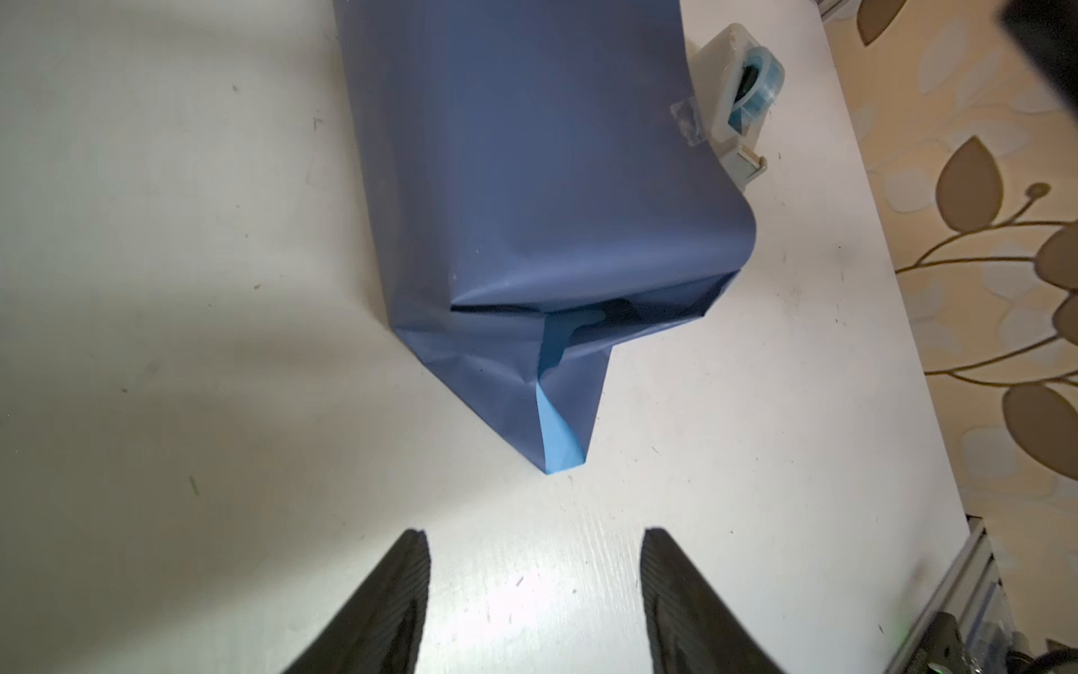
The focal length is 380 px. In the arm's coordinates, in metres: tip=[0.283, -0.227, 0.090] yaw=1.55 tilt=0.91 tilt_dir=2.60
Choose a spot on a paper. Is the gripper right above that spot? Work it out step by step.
Paper: pixel (525, 176)
Where the gripper would land: (440, 511)
Offset right in the image ≈ -0.005 m, ignoring height (the point only appears right of the landing spot because of the viewpoint)
Offset up in the image ≈ 0.100 m
Image right, in the arm's axes = (cos(yaw), sin(yaw)) = (cos(1.55), sin(1.55)) = (0.021, 1.000)
Image up, in the arm's axes = (-sin(yaw), cos(yaw)) = (-1.000, 0.021)
Move = offset right · image right + offset up · image up = -0.005 · (0.021, 1.000) + 0.100 · (-1.000, 0.021) = (-0.100, -0.003) m
Target = tip + move = (0.283, -0.227) + (-0.100, -0.003) = (0.183, -0.230) m
Length of the move = √((-0.100)² + (-0.003)²) = 0.100 m
Lined up (within 0.02 m)? 0.100 ≥ 0.02, so no
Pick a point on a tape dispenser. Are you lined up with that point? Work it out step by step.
Tape dispenser: pixel (735, 99)
Where the gripper would land: (440, 511)
Offset right in the image ≈ 0.186 m
Offset up in the image ≈ 0.253 m
Image right, in the arm's axes = (cos(yaw), sin(yaw)) = (cos(1.55), sin(1.55)) = (0.021, 1.000)
Image up, in the arm's axes = (-sin(yaw), cos(yaw)) = (-1.000, 0.021)
Move = offset right · image right + offset up · image up = 0.186 · (0.021, 1.000) + 0.253 · (-1.000, 0.021) = (-0.249, 0.191) m
Target = tip + move = (0.283, -0.227) + (-0.249, 0.191) = (0.034, -0.036) m
Length of the move = √((-0.249)² + 0.191²) = 0.314 m
Lined up (within 0.02 m)? 0.314 ≥ 0.02, so no
